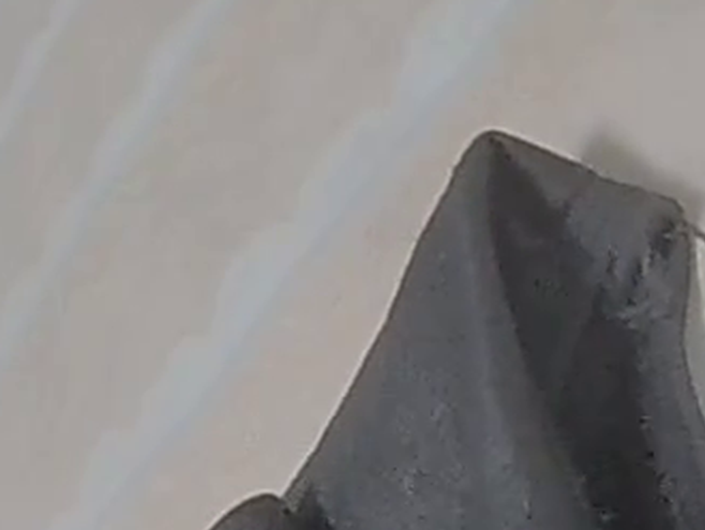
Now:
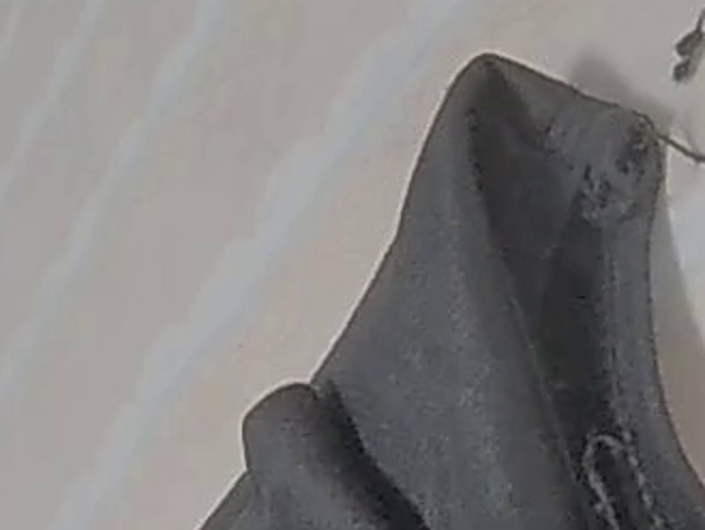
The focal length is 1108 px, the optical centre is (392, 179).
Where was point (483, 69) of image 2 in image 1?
[490, 150]
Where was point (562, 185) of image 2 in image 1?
[583, 281]
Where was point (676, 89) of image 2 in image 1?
out of view
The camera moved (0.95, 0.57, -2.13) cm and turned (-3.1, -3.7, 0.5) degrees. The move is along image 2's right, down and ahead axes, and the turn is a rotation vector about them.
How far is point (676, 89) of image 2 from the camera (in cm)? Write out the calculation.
Same point in image 1: out of view, so can't triangulate
Depth ~ 15.4 cm
